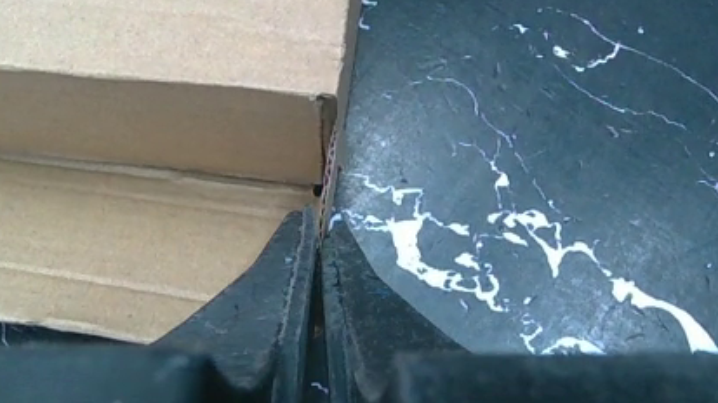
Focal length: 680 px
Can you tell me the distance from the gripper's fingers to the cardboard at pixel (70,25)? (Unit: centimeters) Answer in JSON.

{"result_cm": 6.9}

